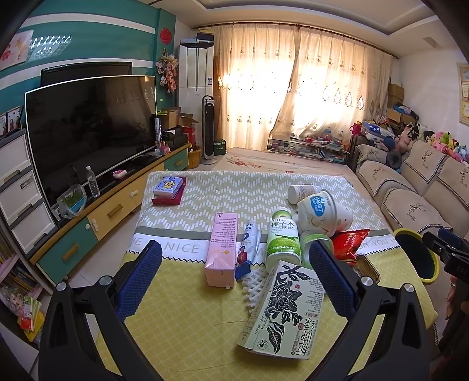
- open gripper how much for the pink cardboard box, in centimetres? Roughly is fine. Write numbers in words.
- four centimetres
